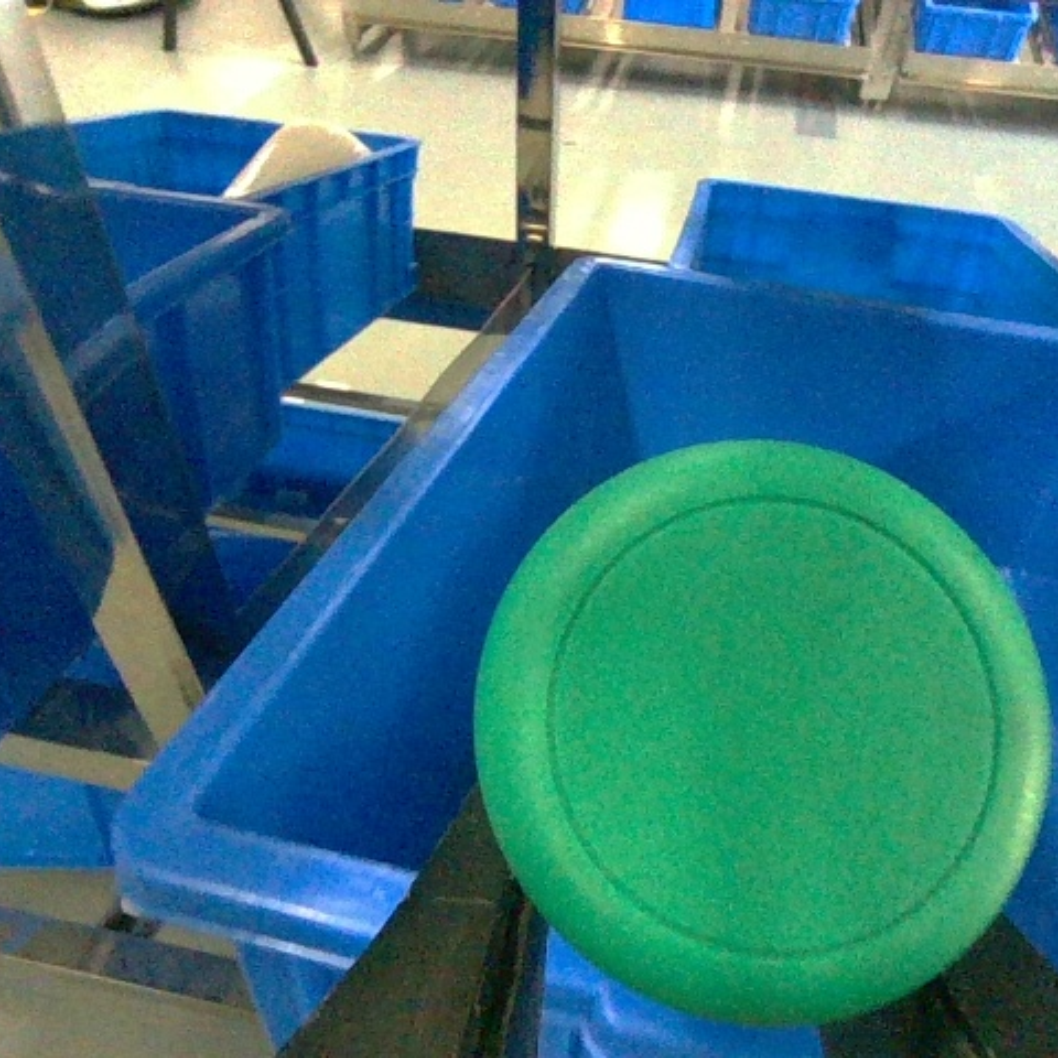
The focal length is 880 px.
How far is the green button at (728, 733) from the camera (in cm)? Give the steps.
Physical size ≈ 4.2 cm
Endpoints: (474, 733), (1050, 733)
Size in the image = 1050 − 474 = 576 px
Depth = focal length × physical size / size in the image = 880 × 4.2 / 576 = 6.4 cm
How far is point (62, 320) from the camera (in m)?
0.263
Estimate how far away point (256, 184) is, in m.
0.889
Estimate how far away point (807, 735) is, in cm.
6.5
